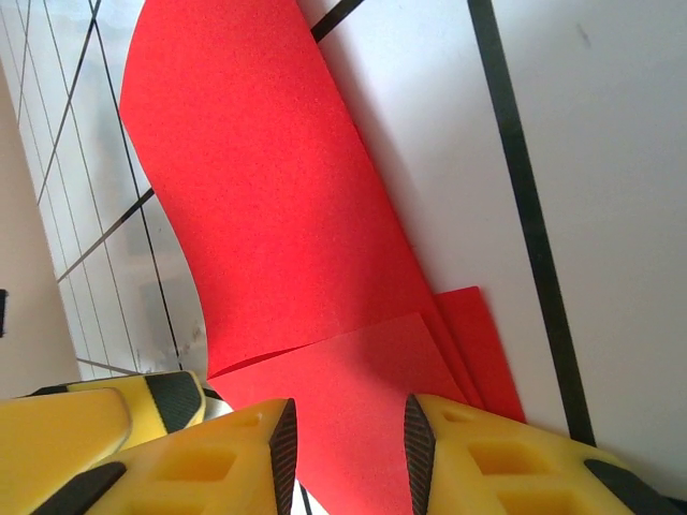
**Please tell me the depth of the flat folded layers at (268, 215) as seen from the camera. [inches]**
4.5 in.

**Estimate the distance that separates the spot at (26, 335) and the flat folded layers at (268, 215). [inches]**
22.7 in.

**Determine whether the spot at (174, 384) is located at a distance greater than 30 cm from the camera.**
No.

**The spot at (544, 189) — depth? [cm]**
6.7 cm.

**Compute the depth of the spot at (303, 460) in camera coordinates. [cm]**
12.5 cm.

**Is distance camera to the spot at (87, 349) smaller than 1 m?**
Yes.

